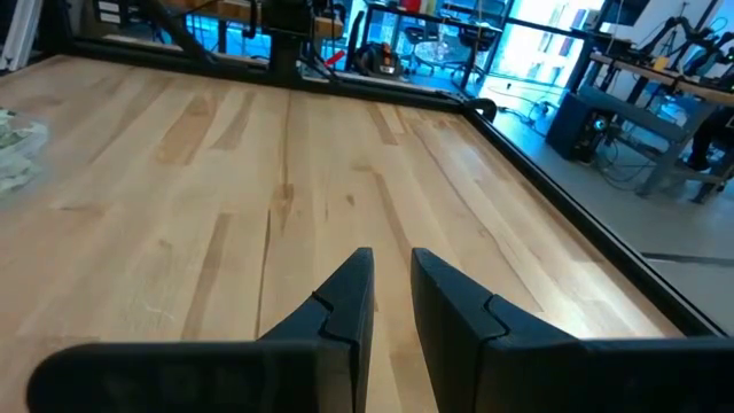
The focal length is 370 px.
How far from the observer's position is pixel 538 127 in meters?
3.943

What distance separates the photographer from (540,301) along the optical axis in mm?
321

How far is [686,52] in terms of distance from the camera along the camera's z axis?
9.635ft

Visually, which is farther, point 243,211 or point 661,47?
point 661,47

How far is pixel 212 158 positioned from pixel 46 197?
15.3 centimetres

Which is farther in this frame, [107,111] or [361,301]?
[107,111]

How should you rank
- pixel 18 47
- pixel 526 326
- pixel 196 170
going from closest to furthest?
pixel 526 326 < pixel 196 170 < pixel 18 47

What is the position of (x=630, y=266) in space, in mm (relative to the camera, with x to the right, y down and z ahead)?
(271, 62, 377)

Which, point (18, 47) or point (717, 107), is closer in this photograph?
point (18, 47)

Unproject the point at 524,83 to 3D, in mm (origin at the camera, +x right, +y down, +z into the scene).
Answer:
(1905, -1446, 4399)

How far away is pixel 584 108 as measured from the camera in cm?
309.5

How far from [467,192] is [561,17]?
4.476 m

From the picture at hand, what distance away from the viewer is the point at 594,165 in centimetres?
338.6

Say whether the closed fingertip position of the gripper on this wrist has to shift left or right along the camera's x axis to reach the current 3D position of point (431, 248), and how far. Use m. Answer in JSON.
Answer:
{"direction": "right", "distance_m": 0.054}

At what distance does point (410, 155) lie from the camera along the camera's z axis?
53.6cm

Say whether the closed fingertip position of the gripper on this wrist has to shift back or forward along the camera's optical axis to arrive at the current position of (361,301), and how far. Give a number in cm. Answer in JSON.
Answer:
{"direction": "back", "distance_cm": 3.5}

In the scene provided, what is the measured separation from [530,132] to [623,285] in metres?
3.922

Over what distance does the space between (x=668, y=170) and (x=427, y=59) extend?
2.620m

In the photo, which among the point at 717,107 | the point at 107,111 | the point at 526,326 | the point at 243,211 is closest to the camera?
the point at 526,326

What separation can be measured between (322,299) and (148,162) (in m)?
0.384

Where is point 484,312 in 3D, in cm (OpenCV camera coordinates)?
(2.2, 1.9, 6.7)

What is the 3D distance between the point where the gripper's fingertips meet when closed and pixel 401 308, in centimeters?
18.5

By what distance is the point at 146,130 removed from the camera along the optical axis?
1.453 ft

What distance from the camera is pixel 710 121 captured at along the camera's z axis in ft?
10.052

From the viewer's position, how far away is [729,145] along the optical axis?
120.84 inches

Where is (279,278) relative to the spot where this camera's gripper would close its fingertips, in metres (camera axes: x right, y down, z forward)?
(-0.075, 0.037, 0.176)

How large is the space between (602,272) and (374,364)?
277 mm
